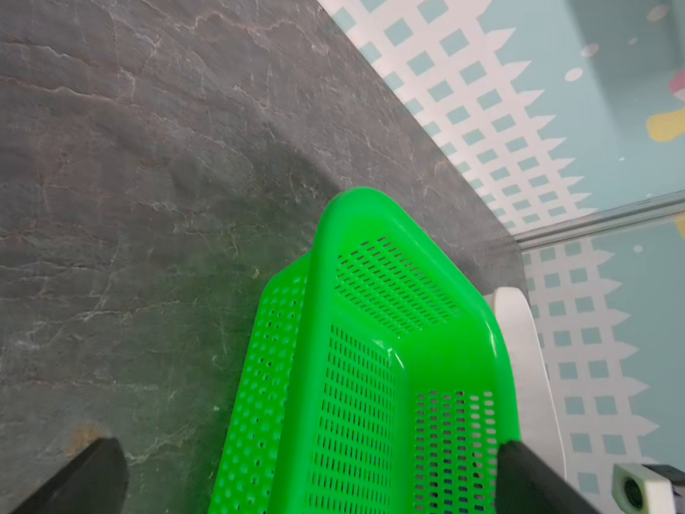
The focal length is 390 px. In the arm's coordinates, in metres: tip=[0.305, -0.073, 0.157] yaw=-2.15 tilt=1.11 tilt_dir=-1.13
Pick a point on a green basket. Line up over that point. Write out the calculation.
Green basket: pixel (376, 410)
Where the gripper would land: (77, 443)
Error right in the picture ≈ 0.234 m
Error up in the picture ≈ 0.015 m
Picture right, in the arm's axes = (cos(yaw), sin(yaw)) = (cos(-2.15), sin(-2.15)) = (-0.547, -0.837)
Picture up, in the arm's axes = (-sin(yaw), cos(yaw)) = (0.837, -0.547)
Move = error right * picture right + error up * picture up = 0.234 * (-0.547, -0.837) + 0.015 * (0.837, -0.547) = (-0.115, -0.204) m
Target = tip + move = (0.305, -0.073) + (-0.115, -0.204) = (0.190, -0.277) m
Distance to move = sqrt((-0.115)^2 + (-0.204)^2) = 0.234 m
Lined up already (within 0.02 m)? 0.234 >= 0.02, so no
